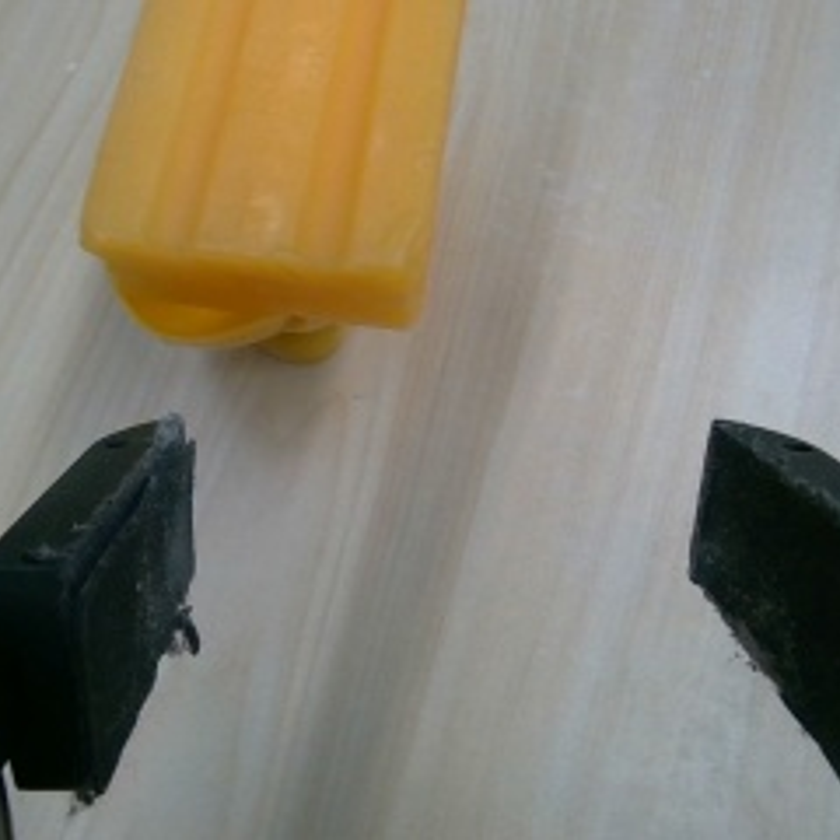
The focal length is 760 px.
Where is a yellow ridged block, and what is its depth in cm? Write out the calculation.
Location: (260, 201)
Opposite edges: (104, 142), (434, 187)
Size in the image = √((434 - 104)² + (187 - 142)²) = 333 px
Actual size ≈ 6.9 cm
Depth = focal length × actual size / size in the image = 760 × 6.9 / 333 = 15.7 cm
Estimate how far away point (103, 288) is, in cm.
24.6
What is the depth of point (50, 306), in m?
0.246
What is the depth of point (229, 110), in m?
0.157
